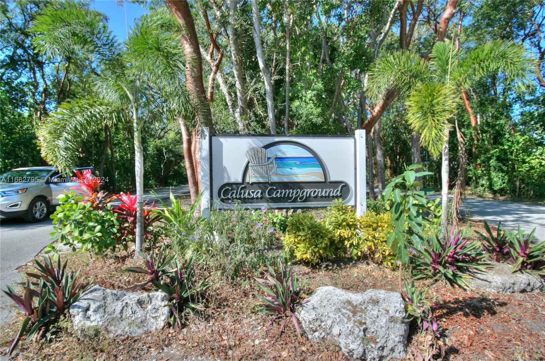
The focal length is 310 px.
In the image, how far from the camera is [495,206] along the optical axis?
1191cm

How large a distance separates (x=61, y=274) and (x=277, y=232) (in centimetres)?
363

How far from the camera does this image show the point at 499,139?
14.6 m

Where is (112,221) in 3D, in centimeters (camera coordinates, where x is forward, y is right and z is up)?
(448, -228, -59)

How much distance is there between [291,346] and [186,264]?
1.61 meters

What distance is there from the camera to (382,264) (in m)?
5.01

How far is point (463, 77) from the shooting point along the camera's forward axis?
5844mm

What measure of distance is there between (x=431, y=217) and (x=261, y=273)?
12.3 feet

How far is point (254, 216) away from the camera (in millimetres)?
5328

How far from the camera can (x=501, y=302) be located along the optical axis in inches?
156

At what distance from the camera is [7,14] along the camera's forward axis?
12.9 meters

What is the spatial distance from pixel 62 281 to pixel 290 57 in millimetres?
9410

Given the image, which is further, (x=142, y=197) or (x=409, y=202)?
(x=142, y=197)

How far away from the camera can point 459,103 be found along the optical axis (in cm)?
573

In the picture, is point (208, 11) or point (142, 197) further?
point (208, 11)

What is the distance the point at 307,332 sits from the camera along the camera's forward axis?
3227 mm

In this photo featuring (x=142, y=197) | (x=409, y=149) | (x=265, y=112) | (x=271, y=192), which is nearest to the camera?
(x=142, y=197)

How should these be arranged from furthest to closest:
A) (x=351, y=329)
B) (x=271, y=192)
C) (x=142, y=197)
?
(x=271, y=192)
(x=142, y=197)
(x=351, y=329)

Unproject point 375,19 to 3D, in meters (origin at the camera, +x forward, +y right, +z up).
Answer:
(10.91, 3.56, 5.56)

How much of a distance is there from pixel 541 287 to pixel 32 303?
20.5 ft

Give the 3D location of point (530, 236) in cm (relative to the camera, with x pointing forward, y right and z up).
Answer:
(457, 375, -81)

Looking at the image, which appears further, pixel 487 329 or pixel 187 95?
pixel 187 95

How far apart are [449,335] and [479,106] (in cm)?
1547
